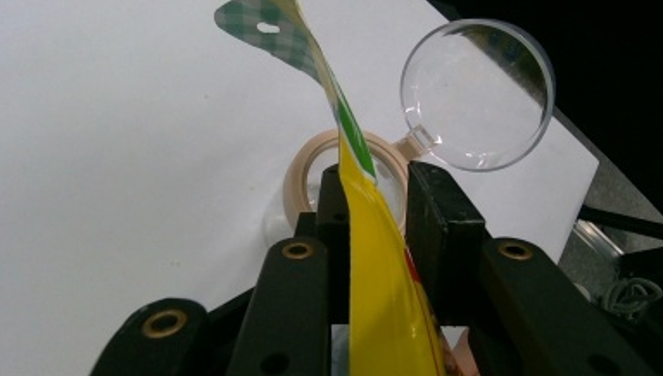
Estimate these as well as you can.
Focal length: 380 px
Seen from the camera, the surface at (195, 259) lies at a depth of 259 mm.
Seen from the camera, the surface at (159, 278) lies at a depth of 248 mm.
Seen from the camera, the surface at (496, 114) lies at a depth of 189 mm.
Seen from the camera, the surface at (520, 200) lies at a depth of 373 mm.
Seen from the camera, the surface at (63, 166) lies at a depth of 254 mm.
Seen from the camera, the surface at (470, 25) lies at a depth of 174 mm.
